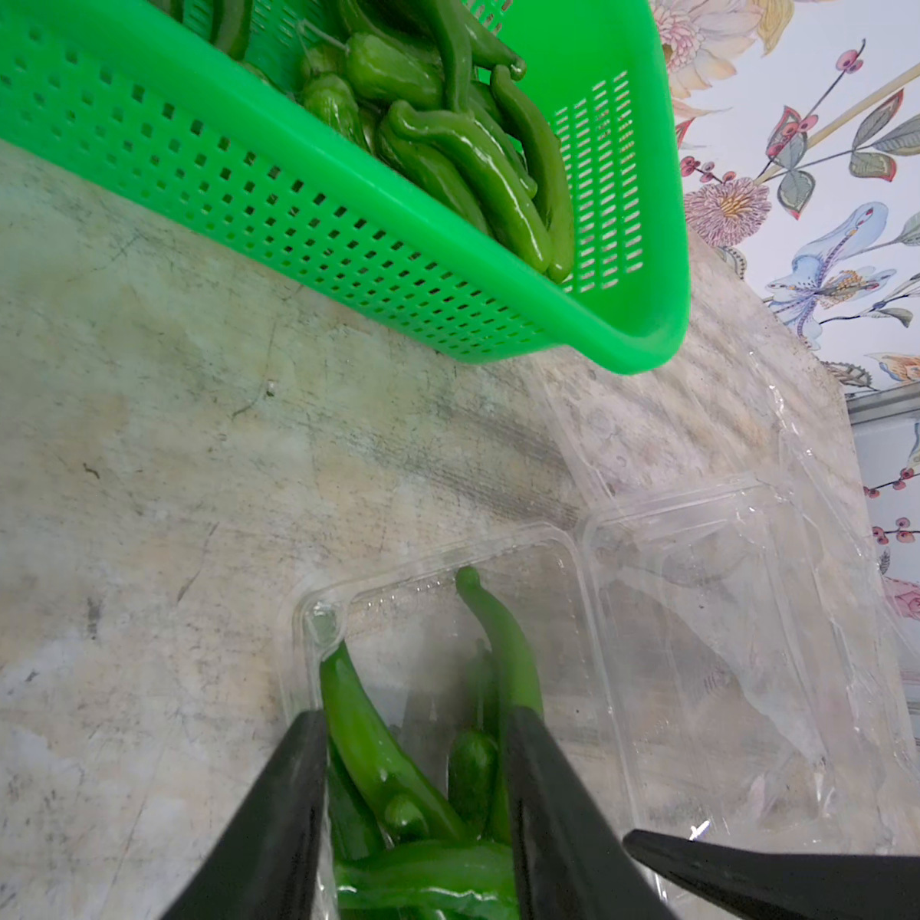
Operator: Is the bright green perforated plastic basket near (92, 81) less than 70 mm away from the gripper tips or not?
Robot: no
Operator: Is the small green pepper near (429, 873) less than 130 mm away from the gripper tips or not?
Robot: yes
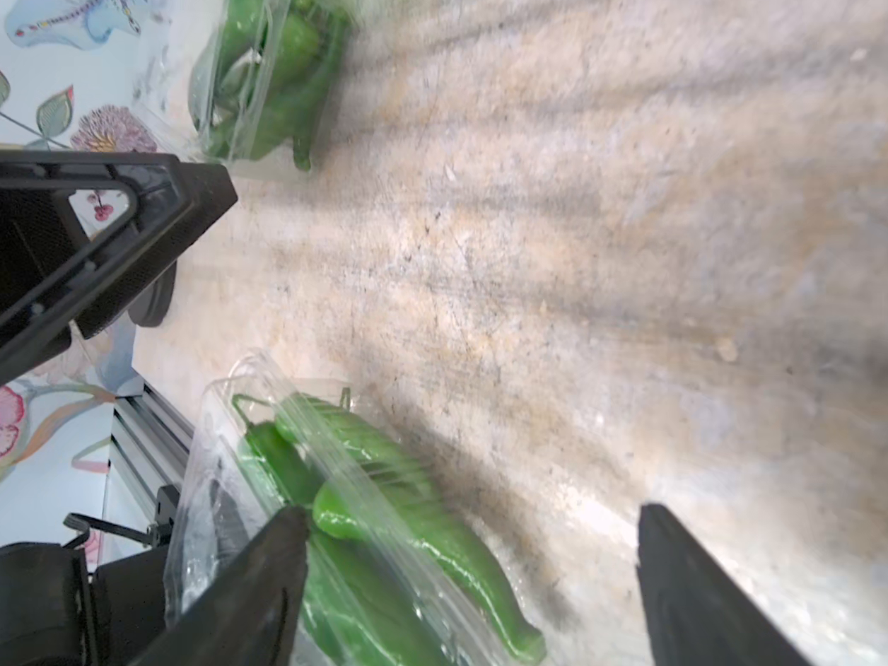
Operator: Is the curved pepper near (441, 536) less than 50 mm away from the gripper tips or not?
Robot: no
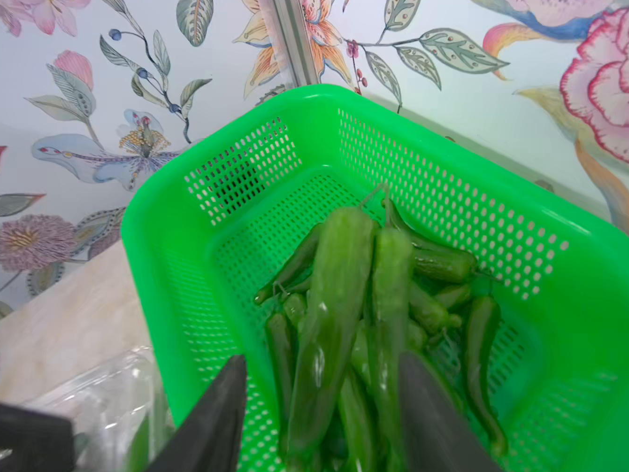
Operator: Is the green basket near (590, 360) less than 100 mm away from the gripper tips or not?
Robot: no
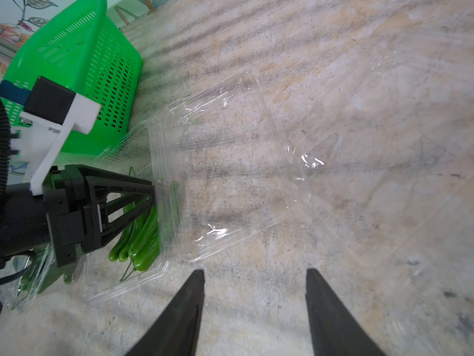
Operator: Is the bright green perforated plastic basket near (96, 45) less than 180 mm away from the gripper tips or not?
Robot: no
